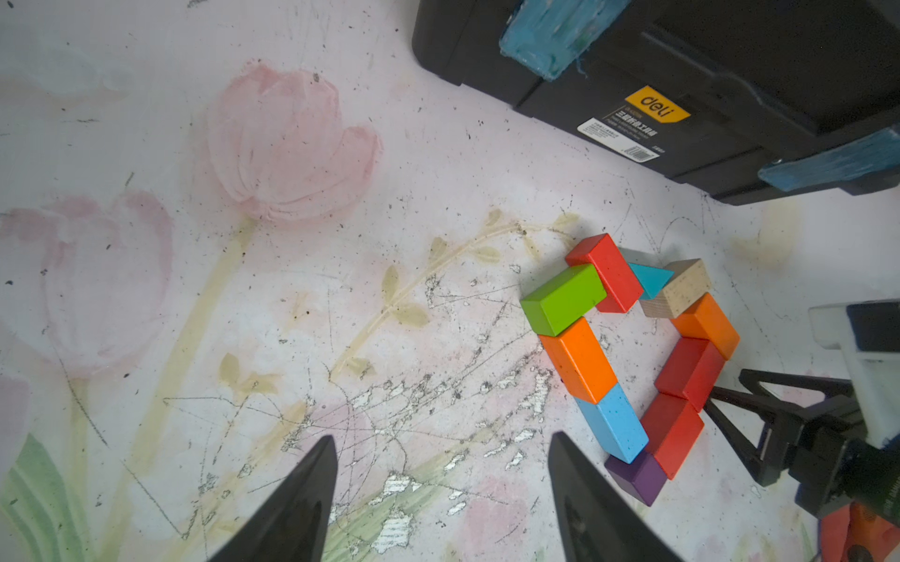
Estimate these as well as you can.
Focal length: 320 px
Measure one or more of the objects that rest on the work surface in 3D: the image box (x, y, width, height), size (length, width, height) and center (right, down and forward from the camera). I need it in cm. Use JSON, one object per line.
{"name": "green block", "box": [520, 264, 87, 73], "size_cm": [6.4, 3.5, 2.9], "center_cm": [8.9, 1.3, 26.5]}
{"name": "orange block", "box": [539, 317, 79, 87], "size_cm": [5.9, 3.2, 3.0], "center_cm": [10.3, 6.0, 26.6]}

